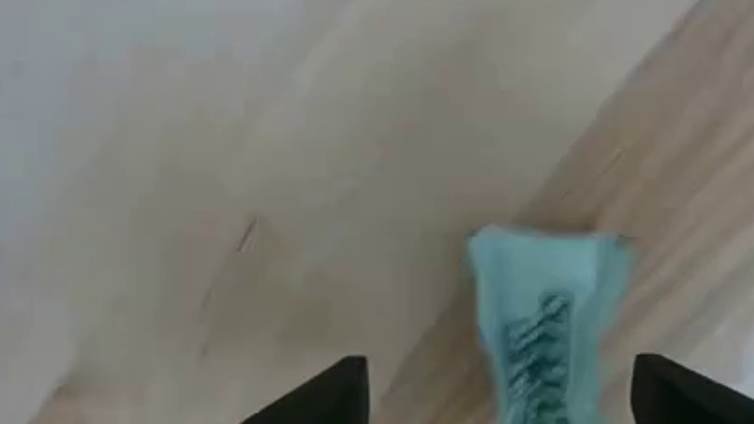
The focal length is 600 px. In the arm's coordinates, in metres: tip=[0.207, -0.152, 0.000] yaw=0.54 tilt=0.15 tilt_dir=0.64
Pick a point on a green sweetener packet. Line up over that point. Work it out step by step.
Green sweetener packet: pixel (542, 384)
Going straight down, the gripper lands at: (491, 347)
Gap right in the picture ≈ 0.010 m
Gap up in the picture ≈ -0.008 m
Picture right, in the arm's axes = (cos(yaw), sin(yaw)) = (cos(0.54), sin(0.54)) = (0.858, 0.514)
Picture up, in the arm's axes = (-sin(yaw), cos(yaw)) = (-0.514, 0.858)
Move = gap right × picture right + gap up × picture up = 0.010 × (0.858, 0.514) + (-0.008) × (-0.514, 0.858) = (0.013, -0.002) m
New position = tip + move = (0.207, -0.152) + (0.013, -0.002) = (0.220, -0.154) m
Length of the move = √(0.013² + (-0.002)²) = 0.013 m
Lined up to begin with (within 0.02 m)? 0.013 < 0.02, so yes
